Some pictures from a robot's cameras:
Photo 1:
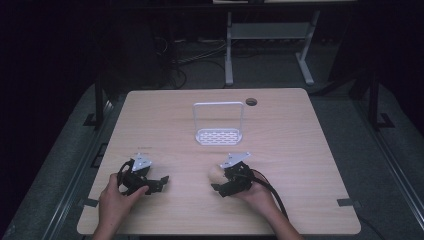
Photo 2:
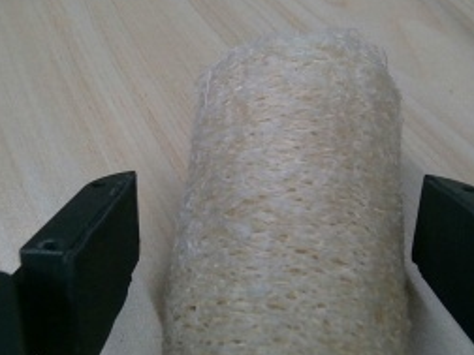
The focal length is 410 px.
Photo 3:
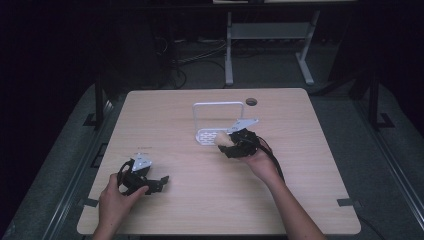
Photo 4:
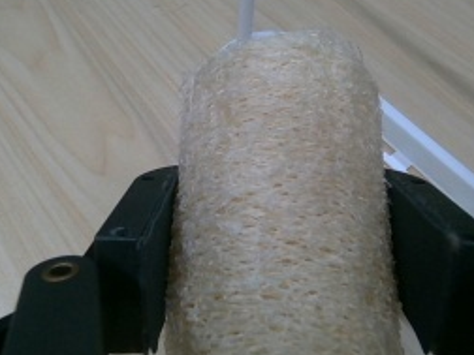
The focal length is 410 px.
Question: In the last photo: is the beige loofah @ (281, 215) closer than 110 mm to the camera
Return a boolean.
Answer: True

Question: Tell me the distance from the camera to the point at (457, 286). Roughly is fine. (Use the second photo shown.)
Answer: 79 mm

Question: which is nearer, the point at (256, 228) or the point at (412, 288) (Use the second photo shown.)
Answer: The point at (256, 228)

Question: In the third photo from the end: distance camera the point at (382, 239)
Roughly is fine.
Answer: 73 mm

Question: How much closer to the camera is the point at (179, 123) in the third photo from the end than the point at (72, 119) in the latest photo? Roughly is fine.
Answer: 67 mm

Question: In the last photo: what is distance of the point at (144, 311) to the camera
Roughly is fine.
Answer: 68 mm

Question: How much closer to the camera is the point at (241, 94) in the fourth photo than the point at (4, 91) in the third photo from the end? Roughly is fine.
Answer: 73 mm

